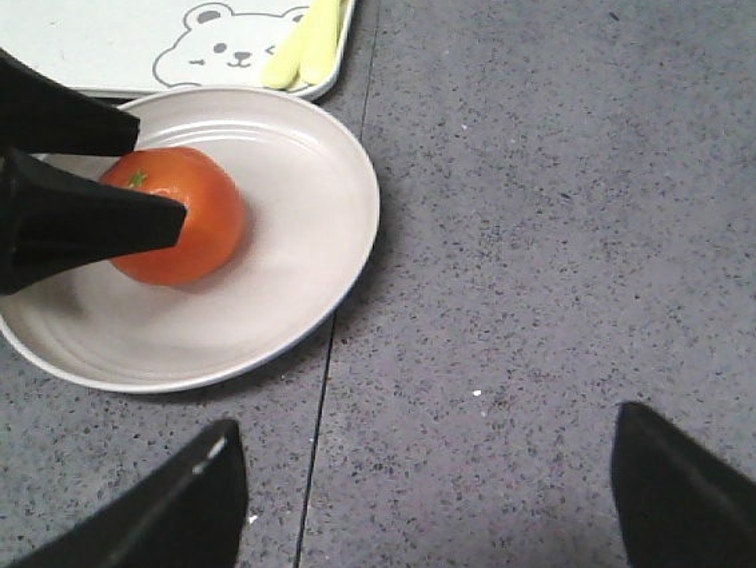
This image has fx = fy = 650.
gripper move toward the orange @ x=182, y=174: Left: 11.6 cm, up: 0.9 cm, forward: 21.4 cm
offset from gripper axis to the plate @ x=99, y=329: Left: 16.4 cm, down: 6.7 cm
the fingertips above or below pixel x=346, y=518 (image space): Above
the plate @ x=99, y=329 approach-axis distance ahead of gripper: 20.4 cm
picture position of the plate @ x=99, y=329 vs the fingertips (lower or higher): Higher
